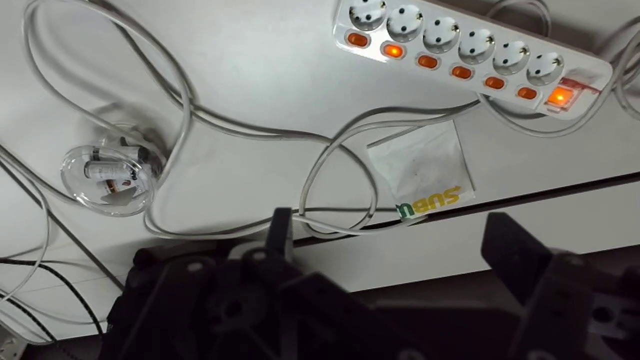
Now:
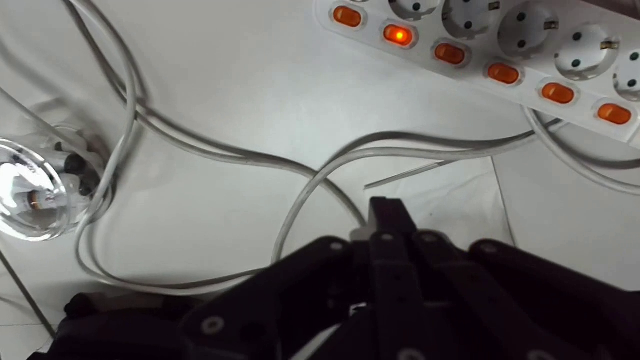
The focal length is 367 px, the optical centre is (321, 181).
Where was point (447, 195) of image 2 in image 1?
[424, 146]
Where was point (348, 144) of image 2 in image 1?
[355, 118]
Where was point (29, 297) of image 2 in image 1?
[94, 258]
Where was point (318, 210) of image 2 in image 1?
[334, 166]
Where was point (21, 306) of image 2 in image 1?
[87, 266]
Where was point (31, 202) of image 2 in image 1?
[110, 187]
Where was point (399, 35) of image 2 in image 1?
[393, 51]
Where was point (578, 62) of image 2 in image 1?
[506, 60]
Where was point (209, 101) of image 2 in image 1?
[246, 96]
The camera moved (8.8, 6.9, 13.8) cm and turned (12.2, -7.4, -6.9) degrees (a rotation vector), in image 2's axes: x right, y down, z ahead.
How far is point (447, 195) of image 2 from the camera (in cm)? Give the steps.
In image 1: (424, 146)
Lens distortion: small
Corrected for the turn = (424, 146) rotated by (-12.2, 7.4, 6.9) degrees = (477, 241)
Disparity in y = 241 - 195 = 46 px
Pixels from centre = 241 - 181 = 60 px
Depth = (focal length · move down - pixels from centre · move ahead) / disparity = (367 · 6.9 - 60 · 13.8) / 46 = (2532.3 - 828) / 46 = 1704.3 / 46 = 37.0 cm
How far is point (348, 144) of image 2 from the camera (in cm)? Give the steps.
In image 1: (355, 118)
Lens distortion: small
Corrected for the turn = (355, 118) rotated by (-12.2, 7.4, 6.9) degrees = (406, 204)
Disparity in y = 204 - 144 = 60 px
Pixels from centre = 204 - 181 = 23 px
Depth = (focal length · move down - pixels from centre · move ahead) / disparity = (367 · 6.9 - 23 · 13.8) / 60 = (2532.3 - 317.4) / 60 = 2214.9 / 60 = 36.9 cm
